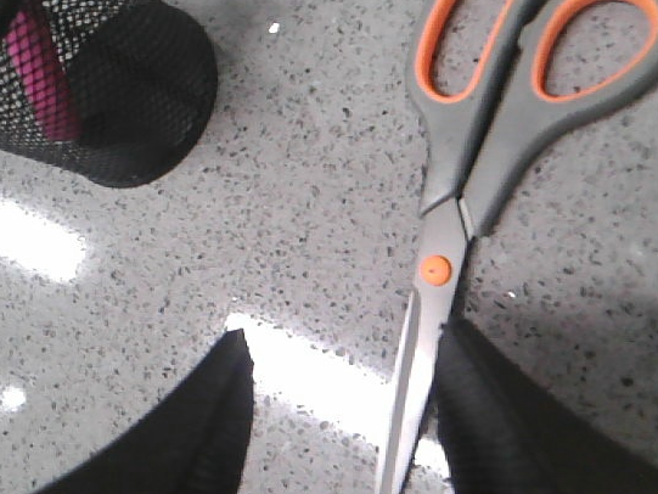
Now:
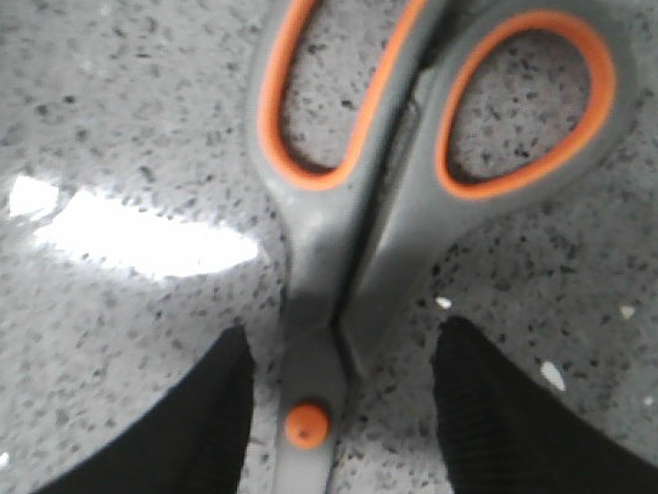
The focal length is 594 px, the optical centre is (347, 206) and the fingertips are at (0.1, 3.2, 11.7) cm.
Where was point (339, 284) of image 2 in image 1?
[463, 168]
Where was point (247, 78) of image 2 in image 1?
[411, 45]
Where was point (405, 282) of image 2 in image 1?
[510, 168]
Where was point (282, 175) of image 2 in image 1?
[429, 95]
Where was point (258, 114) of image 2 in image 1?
[415, 61]
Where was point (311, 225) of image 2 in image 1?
[445, 126]
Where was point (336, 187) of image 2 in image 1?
[463, 99]
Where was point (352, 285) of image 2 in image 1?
[471, 168]
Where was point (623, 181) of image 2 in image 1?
out of view
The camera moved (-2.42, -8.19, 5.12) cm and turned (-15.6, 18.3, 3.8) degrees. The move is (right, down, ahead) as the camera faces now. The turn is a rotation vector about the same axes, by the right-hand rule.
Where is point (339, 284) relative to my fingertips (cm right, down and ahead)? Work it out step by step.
Match in image 1: (463, 168)
Lens distortion: small
Corrected for the turn = (463, 168) rotated by (15.6, -18.3, -3.8) degrees = (263, -3)
Parallax in y = -3 - 284 = -287 px
Pixels from centre = -3 - 206 = -209 px
Depth = (focal length * move down - pixels from centre * move ahead) / parallax = (594 * (-8.19) - (-209) * 5.12) / (-287) = (-4864.86 - (-1070.08)) / (-287) = -3794.78 / (-287) = 13.2 cm
Right of the camera = (x - centre x) * depth / focal length = (339 - 347) * 13.2 / 594 = -0.2 cm
Down from the camera = (y - centre y) * depth / focal length = (284 - 206) * 13.2 / 594 = 1.7 cm
From the fingertips = (right, down, depth) - fingertips = (-0.2, 1.7, 13.2) - (0.1, 3.2, 11.7) = (-0.3, -1.5, 1.5) cm
Between the fingers? no
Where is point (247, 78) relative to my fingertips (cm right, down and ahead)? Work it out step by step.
Match in image 1: (411, 45)
Lens distortion: small
Corrected for the turn = (411, 45) rotated by (15.6, -18.3, -3.8) degrees = (195, -152)
Parallax in y = -152 - 78 = -230 px
Pixels from centre = -152 - 206 = -358 px
Depth = (focal length * move down - pixels from centre * move ahead) / parallax = (594 * (-8.19) - (-358) * 5.12) / (-230) = (-4864.86 - (-1832.96)) / (-230) = -3031.9 / (-230) = 13.2 cm
Right of the camera = (x - centre x) * depth / focal length = (247 - 347) * 13.2 / 594 = -2.2 cm
Down from the camera = (y - centre y) * depth / focal length = (78 - 206) * 13.2 / 594 = -2.8 cm
From the fingertips = (right, down, depth) - fingertips = (-2.2, -2.8, 13.2) - (0.1, 3.2, 11.7) = (-2.3, -6.0, 1.5) cm
Between the fingers? no
